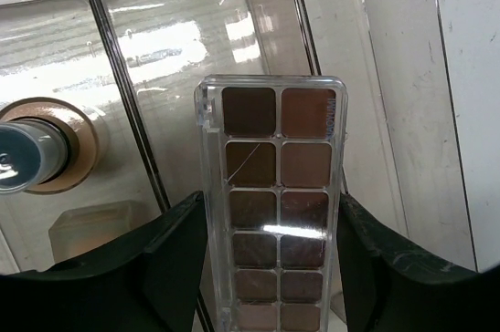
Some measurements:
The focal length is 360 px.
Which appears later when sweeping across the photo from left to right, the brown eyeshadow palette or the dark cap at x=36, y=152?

the brown eyeshadow palette

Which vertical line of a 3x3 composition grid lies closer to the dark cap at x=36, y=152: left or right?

left

